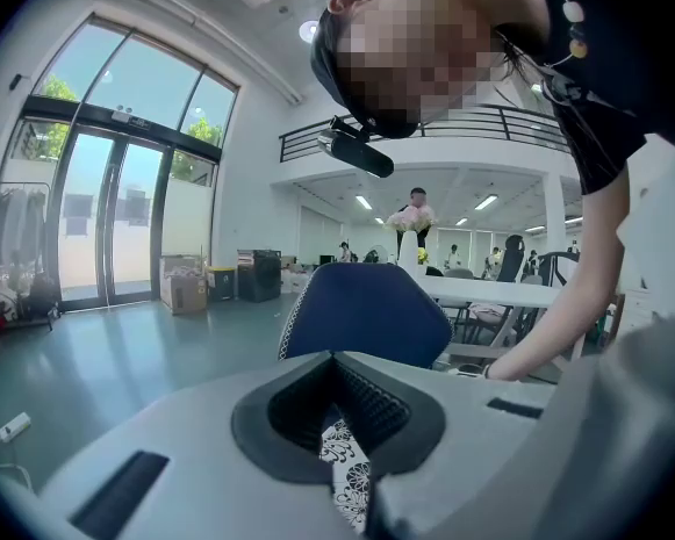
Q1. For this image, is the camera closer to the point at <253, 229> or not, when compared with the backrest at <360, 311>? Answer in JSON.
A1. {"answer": false}

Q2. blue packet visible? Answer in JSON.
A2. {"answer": false}

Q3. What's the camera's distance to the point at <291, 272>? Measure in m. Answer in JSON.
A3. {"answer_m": 3.42}

